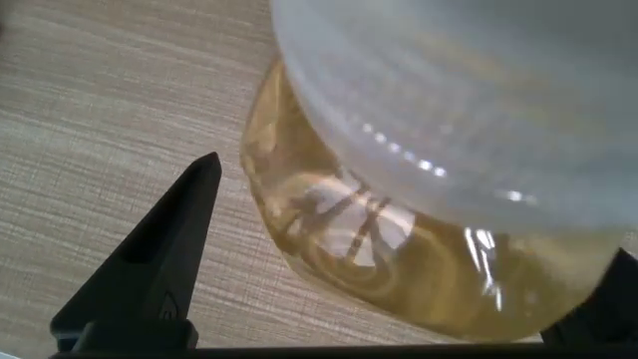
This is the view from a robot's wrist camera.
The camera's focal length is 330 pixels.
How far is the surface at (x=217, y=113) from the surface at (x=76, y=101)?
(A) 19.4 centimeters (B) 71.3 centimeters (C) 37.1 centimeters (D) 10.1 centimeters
(D) 10.1 centimeters
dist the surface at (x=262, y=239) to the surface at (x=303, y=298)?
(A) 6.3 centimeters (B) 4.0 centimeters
(B) 4.0 centimeters
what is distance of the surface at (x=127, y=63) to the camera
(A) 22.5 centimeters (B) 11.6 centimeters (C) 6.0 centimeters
(A) 22.5 centimeters
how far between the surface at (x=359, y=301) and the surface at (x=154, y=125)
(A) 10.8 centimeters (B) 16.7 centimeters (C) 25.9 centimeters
(B) 16.7 centimeters
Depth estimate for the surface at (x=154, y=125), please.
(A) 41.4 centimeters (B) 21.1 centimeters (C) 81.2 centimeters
(B) 21.1 centimeters
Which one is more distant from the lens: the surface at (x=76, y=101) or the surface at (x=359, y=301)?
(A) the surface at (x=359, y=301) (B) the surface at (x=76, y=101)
(B) the surface at (x=76, y=101)
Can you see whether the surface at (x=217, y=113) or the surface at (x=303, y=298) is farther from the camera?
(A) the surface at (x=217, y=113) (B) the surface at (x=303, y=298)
(A) the surface at (x=217, y=113)
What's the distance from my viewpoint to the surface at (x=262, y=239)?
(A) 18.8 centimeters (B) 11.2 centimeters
(A) 18.8 centimeters
